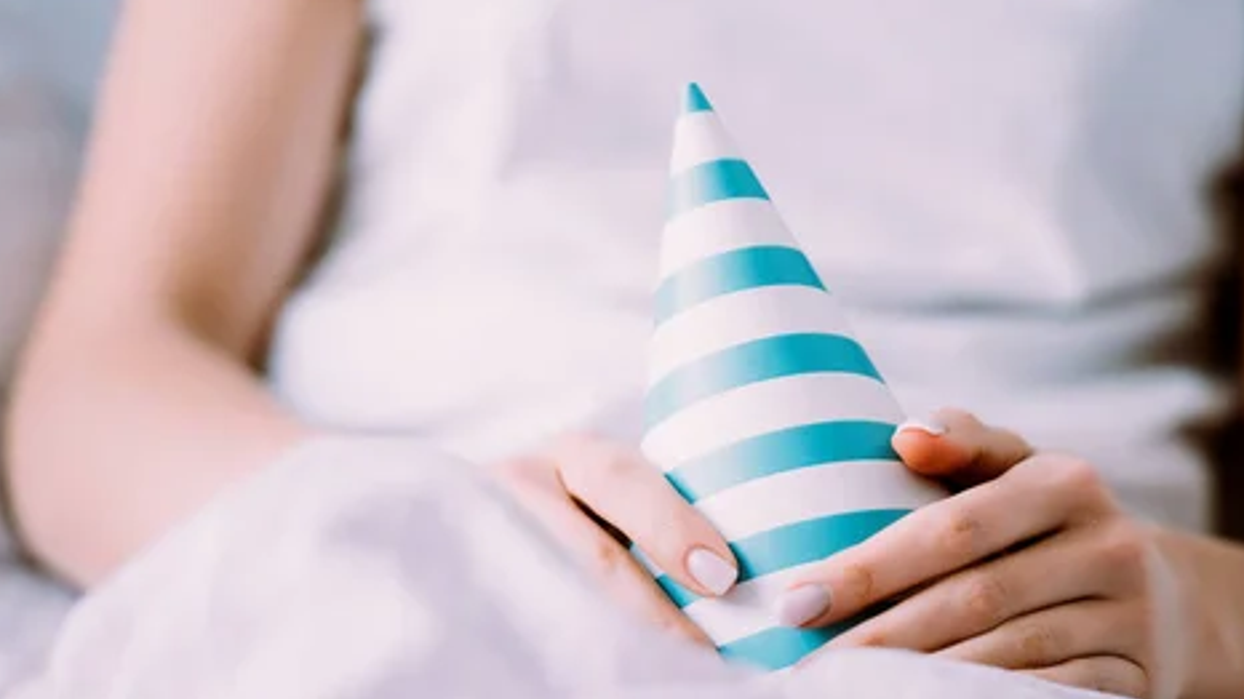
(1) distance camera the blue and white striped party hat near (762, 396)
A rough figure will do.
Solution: 57 centimeters.
